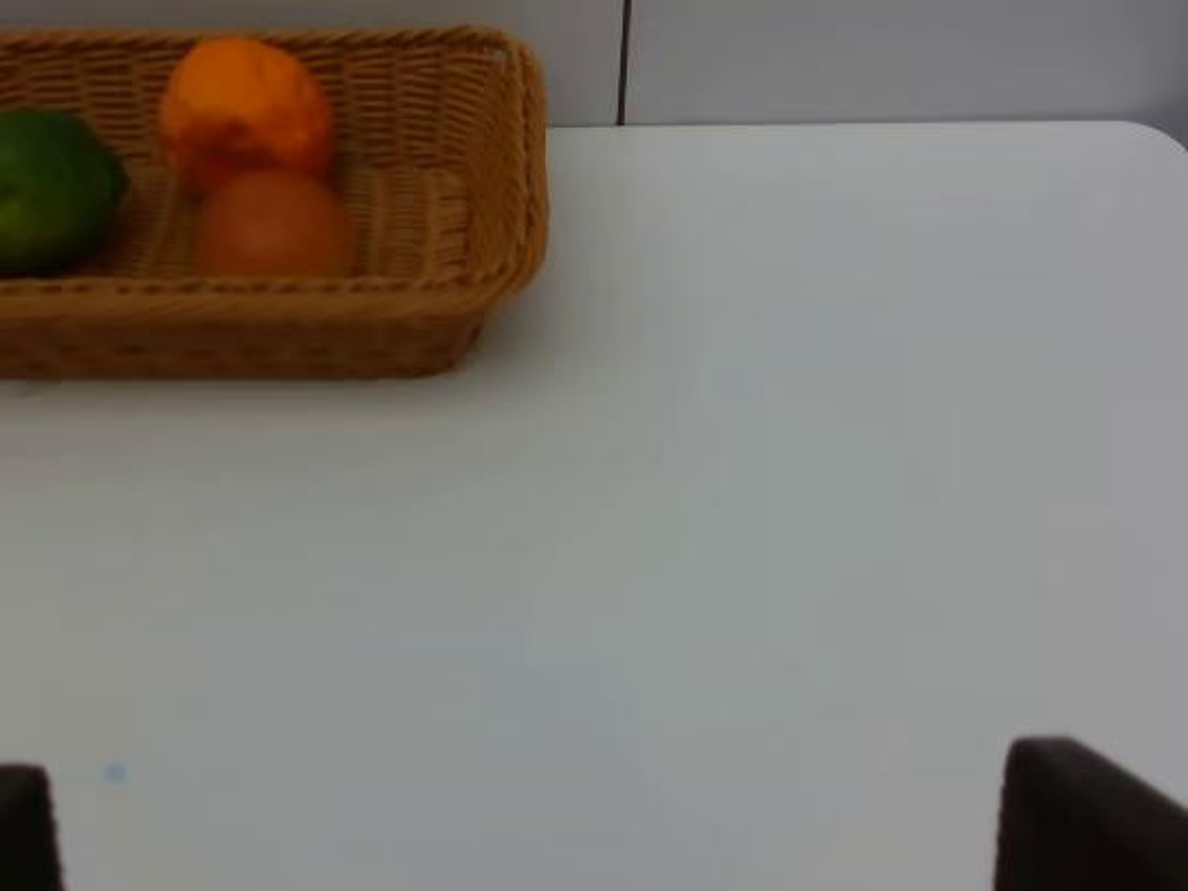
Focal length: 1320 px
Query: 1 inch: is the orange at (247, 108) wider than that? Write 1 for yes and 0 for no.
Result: 1
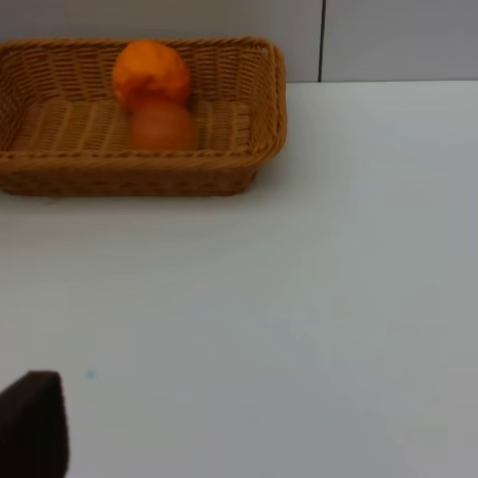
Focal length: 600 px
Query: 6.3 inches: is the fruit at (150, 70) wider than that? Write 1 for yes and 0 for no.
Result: 0
